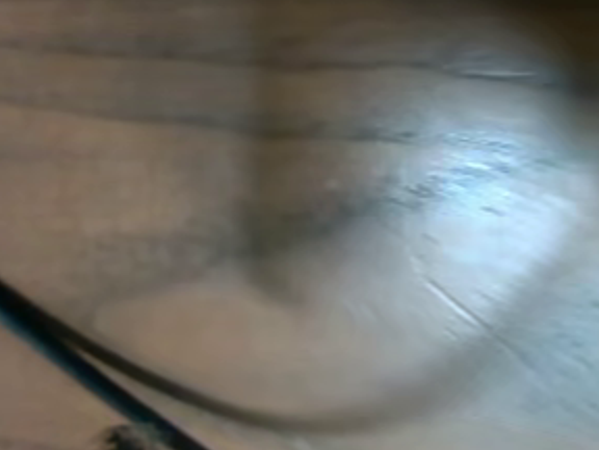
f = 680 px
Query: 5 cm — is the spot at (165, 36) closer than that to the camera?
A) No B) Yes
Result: A
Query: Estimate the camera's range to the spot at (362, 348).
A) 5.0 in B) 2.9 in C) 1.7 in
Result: A
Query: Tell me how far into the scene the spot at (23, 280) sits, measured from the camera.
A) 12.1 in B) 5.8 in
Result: B
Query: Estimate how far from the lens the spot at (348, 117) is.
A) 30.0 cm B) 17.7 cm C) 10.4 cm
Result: C
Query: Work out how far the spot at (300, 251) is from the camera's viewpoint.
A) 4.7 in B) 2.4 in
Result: A
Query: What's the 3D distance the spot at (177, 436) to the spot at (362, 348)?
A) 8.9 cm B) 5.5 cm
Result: B
